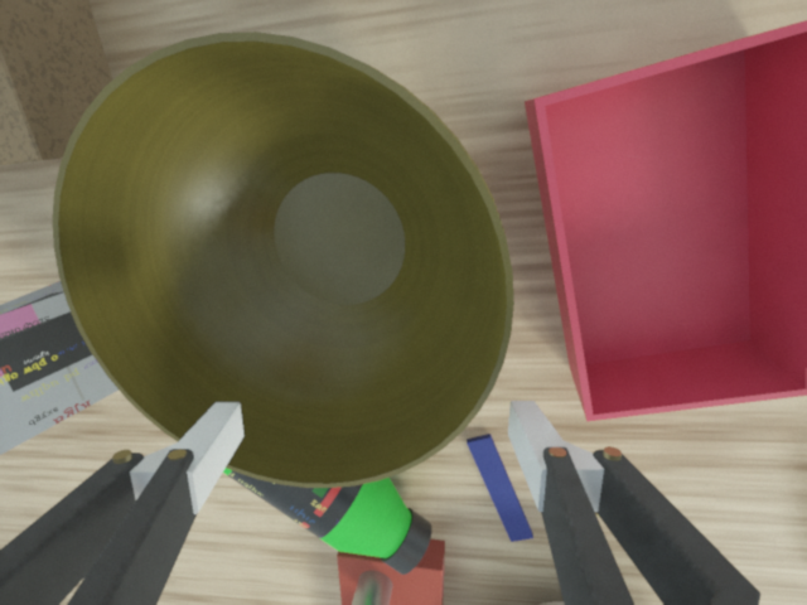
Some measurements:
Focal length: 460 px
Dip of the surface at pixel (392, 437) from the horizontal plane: 82 degrees
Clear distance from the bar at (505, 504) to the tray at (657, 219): 5.5 cm
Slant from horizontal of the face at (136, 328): 81 degrees
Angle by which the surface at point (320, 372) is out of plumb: 38 degrees
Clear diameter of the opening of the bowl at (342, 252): 14.6 cm
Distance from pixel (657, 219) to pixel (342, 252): 13.5 cm
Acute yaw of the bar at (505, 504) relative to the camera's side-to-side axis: 67 degrees
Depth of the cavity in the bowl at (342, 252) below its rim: 7.4 cm
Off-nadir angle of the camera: 24 degrees
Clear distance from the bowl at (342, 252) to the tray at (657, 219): 2.1 cm
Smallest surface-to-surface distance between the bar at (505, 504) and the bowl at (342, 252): 6.6 cm
